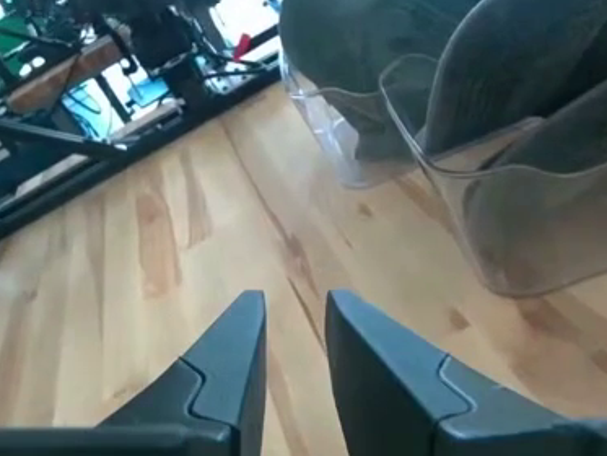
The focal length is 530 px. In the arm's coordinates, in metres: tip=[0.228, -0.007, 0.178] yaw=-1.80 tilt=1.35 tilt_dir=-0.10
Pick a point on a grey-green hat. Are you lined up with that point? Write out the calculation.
Grey-green hat: pixel (583, 51)
Going straight down, the gripper lands: below the picture
Gap right in the picture ~ 0.129 m
Gap up in the picture ~ 0.177 m
Picture right, in the arm's axes = (cos(yaw), sin(yaw)) = (cos(-1.80), sin(-1.80)) = (-0.227, -0.974)
Picture up, in the arm's axes = (-sin(yaw), cos(yaw)) = (0.974, -0.227)
Move = gap right * picture right + gap up * picture up = 0.129 * (-0.227, -0.974) + 0.177 * (0.974, -0.227) = (0.143, -0.166) m
Target = tip + move = (0.228, -0.007) + (0.143, -0.166) = (0.371, -0.173) m
Length of the move = sqrt(0.143**2 + (-0.166)**2) = 0.219 m
Lined up (within 0.02 m)? 0.219 >= 0.02, so no
